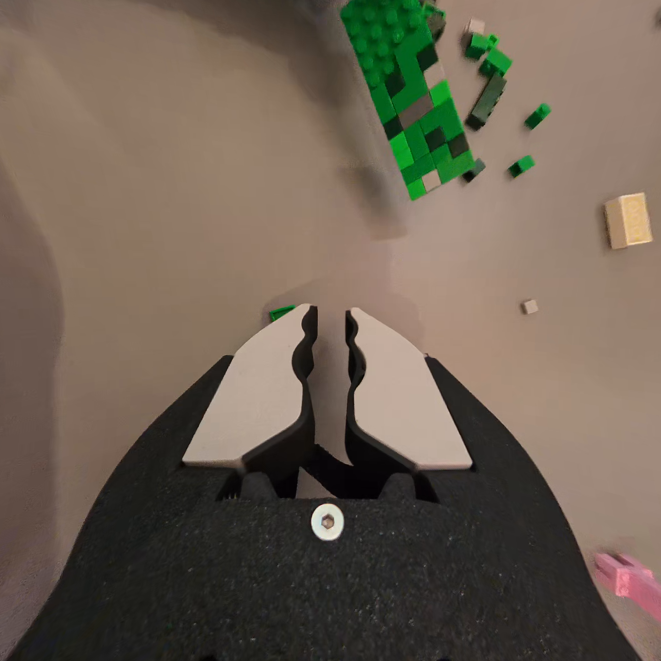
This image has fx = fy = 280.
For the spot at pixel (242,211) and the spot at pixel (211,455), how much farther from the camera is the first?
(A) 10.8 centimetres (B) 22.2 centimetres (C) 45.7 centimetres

A

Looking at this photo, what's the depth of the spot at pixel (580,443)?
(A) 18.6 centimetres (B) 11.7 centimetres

A

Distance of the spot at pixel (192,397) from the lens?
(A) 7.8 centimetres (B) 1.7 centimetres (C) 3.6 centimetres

A

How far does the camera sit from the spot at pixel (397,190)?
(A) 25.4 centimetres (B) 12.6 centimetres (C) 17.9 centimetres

C

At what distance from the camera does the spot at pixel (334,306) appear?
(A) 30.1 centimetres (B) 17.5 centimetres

B

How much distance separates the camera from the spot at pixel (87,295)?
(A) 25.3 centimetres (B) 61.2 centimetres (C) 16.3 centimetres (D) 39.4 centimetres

C

